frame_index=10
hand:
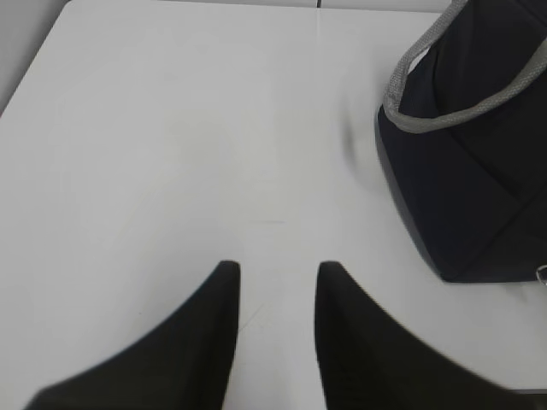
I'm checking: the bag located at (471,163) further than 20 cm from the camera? yes
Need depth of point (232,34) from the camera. 65 cm
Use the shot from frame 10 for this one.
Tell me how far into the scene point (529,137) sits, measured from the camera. 29 cm
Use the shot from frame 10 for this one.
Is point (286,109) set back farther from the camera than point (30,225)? yes
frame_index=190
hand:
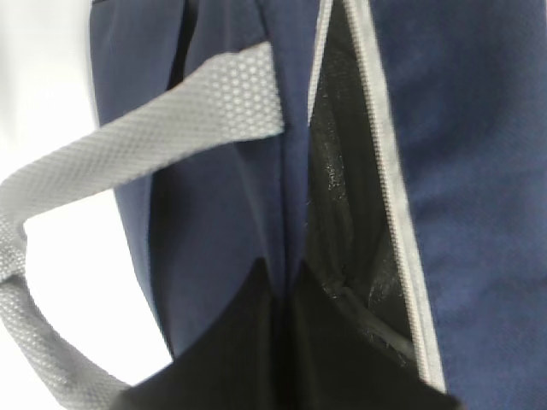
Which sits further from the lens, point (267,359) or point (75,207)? point (75,207)
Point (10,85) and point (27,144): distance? 4 cm
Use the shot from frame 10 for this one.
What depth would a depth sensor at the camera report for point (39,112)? 53 cm
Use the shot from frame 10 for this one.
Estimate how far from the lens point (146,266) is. 40 cm
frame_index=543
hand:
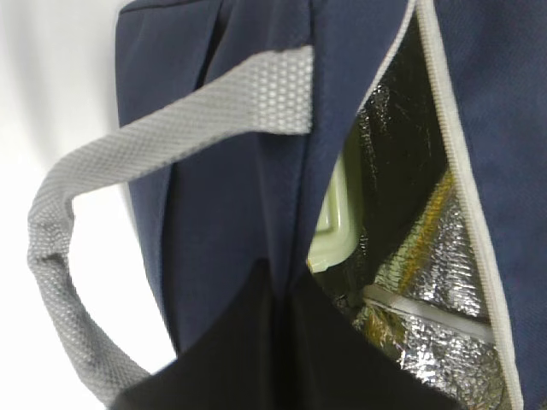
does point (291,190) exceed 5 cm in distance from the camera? yes
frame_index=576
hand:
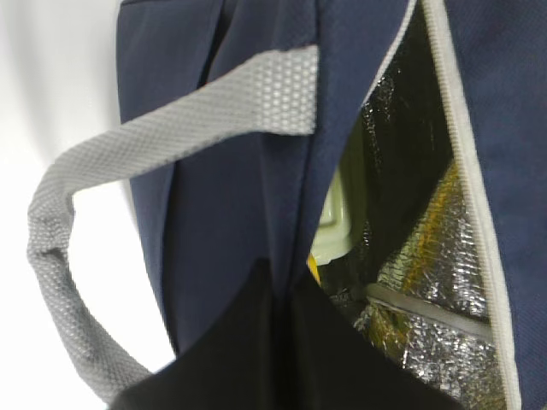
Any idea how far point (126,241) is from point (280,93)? 23 cm
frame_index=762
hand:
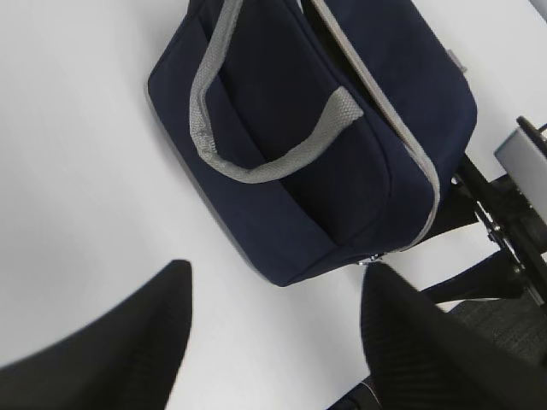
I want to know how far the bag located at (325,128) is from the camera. 24 cm
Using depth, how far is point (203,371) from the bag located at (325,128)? 24 cm
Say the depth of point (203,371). 36 cm
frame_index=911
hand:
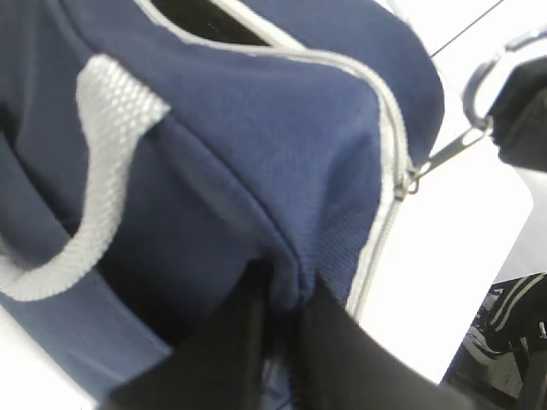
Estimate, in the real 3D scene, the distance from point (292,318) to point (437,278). 40 cm
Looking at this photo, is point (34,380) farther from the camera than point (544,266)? no
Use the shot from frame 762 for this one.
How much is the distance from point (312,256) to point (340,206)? 6 cm
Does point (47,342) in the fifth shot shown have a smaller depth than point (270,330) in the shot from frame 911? no
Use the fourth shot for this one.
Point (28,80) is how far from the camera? 27 cm
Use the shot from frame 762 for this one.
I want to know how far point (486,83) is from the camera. 58 cm
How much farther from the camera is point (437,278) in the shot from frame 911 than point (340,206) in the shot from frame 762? 18 cm
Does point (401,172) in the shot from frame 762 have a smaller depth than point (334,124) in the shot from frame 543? no
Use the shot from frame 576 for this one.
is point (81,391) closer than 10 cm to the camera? no
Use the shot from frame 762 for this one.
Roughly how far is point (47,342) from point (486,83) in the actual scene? 59 cm
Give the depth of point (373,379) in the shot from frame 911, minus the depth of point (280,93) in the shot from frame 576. -4 cm
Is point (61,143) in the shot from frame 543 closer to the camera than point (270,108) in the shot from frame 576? no
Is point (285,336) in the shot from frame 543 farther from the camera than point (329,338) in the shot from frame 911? yes
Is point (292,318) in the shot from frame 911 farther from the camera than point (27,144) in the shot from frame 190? no
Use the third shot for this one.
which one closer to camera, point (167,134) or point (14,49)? point (167,134)
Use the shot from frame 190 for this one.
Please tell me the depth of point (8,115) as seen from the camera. 26 cm
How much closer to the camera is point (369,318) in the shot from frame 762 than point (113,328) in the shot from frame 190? 19 cm
